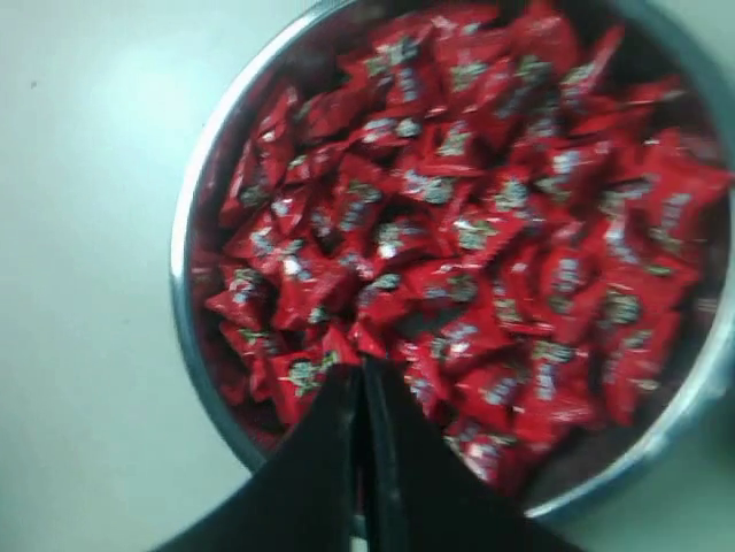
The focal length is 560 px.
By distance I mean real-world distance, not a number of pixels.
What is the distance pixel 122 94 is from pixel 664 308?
0.289 m

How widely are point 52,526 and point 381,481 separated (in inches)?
12.59

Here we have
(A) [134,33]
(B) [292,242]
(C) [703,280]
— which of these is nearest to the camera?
(C) [703,280]

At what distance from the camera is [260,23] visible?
0.294 m

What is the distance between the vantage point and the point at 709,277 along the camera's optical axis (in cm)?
20.0

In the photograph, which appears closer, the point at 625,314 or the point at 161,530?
the point at 625,314

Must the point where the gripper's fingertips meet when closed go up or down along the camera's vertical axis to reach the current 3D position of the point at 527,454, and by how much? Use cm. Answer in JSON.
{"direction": "down", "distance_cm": 4.6}

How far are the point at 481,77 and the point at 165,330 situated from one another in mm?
201

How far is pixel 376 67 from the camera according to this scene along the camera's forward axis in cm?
25.0

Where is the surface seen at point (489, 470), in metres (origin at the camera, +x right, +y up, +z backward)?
(0.047, -0.082, -0.213)

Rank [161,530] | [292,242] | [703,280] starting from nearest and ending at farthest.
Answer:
[703,280], [292,242], [161,530]

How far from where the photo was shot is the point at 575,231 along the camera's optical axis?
9.00 inches

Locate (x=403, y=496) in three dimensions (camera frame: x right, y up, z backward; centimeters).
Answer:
(0.5, -3.0, -7.0)

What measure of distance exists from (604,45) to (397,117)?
3.39 inches

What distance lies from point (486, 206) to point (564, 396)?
8.1cm

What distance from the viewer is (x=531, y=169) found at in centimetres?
23.2

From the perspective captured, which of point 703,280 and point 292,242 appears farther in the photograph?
point 292,242

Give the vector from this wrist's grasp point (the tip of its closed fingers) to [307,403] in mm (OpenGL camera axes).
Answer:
(-26, -36, -134)

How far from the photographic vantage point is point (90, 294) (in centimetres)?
31.6

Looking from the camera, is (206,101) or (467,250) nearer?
(467,250)

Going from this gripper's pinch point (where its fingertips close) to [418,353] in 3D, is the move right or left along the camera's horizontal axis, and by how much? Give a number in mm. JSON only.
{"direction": "right", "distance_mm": 23}

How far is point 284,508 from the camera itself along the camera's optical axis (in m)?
0.067

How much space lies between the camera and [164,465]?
0.965 ft

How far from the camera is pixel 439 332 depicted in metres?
0.246

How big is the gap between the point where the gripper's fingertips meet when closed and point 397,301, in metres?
0.127

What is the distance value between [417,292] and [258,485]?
173 millimetres

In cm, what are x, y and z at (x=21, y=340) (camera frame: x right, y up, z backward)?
(-19.8, -5.1, -32.9)
